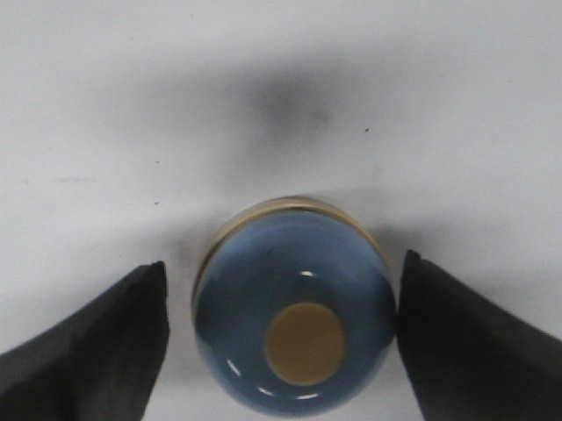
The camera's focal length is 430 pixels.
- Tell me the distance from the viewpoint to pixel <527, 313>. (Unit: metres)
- Looks like 0.155 m.
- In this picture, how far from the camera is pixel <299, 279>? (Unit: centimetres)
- It's 11.1 cm away.
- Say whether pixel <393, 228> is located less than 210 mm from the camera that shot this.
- yes
